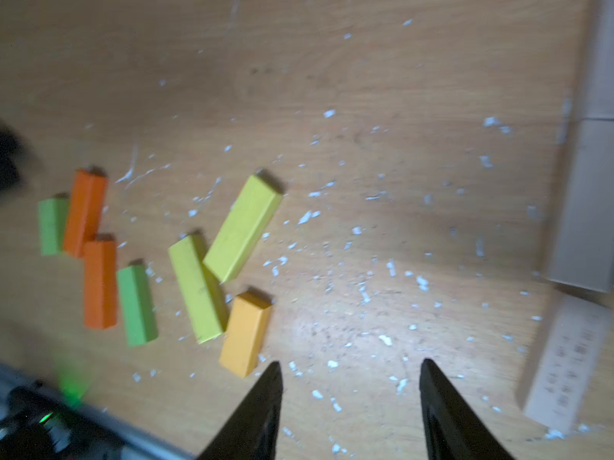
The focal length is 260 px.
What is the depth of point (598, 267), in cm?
14.5
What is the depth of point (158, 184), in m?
0.264
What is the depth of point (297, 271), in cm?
21.8
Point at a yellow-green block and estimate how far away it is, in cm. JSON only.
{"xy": [257, 202], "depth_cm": 21.2}
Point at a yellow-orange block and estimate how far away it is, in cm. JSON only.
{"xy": [252, 309], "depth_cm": 21.4}
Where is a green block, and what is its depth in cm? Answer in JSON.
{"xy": [139, 323], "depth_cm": 25.7}
